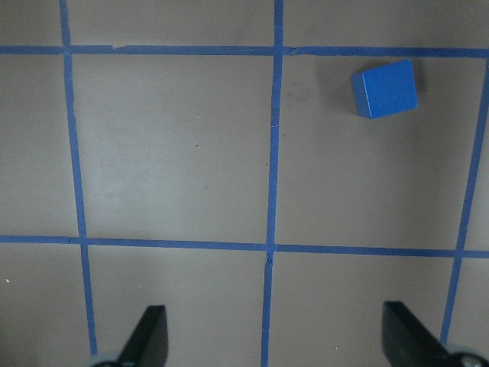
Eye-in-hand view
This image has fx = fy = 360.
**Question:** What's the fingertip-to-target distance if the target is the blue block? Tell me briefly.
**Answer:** About 280 mm from the blue block.

